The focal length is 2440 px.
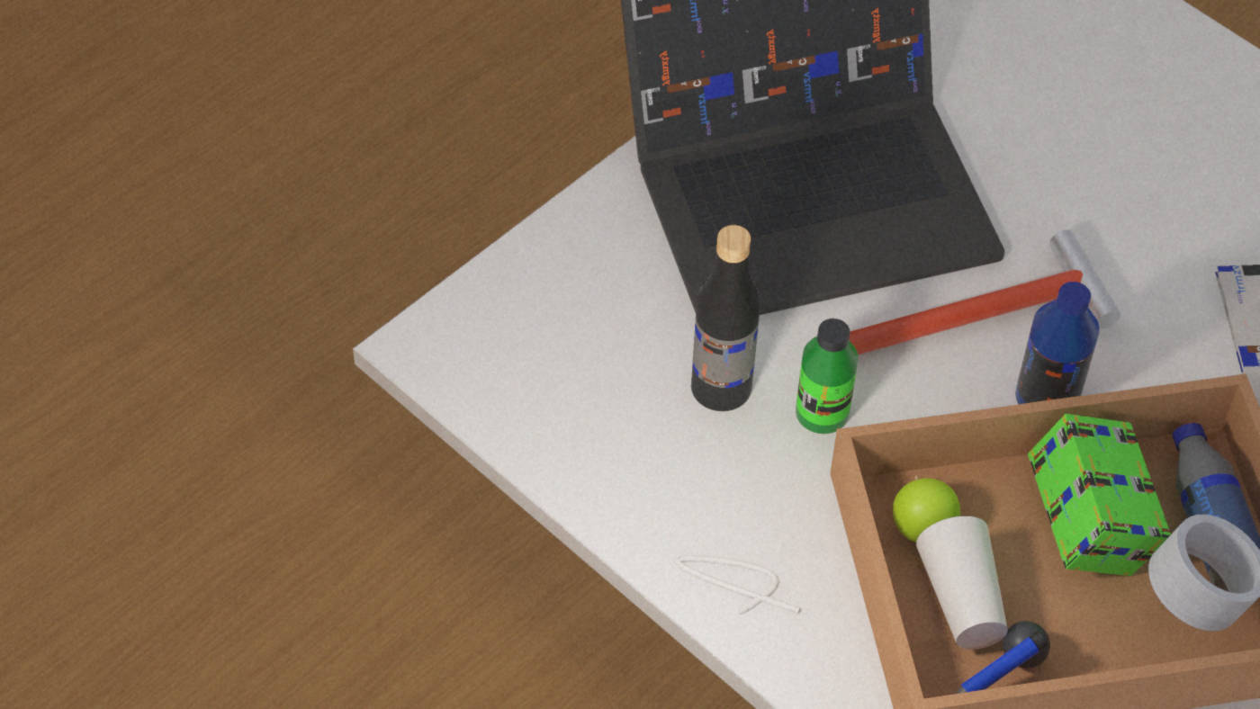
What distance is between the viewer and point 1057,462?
2273 mm

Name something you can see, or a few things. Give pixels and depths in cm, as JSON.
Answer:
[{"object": "bottle", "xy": [726, 327], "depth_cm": 227.0}]

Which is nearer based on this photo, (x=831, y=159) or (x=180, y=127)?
(x=831, y=159)

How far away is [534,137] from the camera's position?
3547mm

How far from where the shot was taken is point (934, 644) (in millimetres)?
2227

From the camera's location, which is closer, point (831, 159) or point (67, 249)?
point (831, 159)

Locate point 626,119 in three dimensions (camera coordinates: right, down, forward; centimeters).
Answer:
(-0.5, -34.4, 357.1)

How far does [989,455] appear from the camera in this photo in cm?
234.3

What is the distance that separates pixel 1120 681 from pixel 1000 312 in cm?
45.7

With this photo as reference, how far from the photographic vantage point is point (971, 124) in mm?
2609

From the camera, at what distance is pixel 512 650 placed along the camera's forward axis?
304.3cm

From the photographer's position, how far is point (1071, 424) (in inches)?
89.19

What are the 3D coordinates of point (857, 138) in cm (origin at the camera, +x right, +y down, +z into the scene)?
(24.0, -22.8, 257.7)

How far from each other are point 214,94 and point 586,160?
1.834ft

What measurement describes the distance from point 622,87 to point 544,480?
1.38 meters

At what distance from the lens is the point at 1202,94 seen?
264.1 centimetres

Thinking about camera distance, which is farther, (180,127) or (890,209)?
(180,127)

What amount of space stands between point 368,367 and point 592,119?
4.011 ft
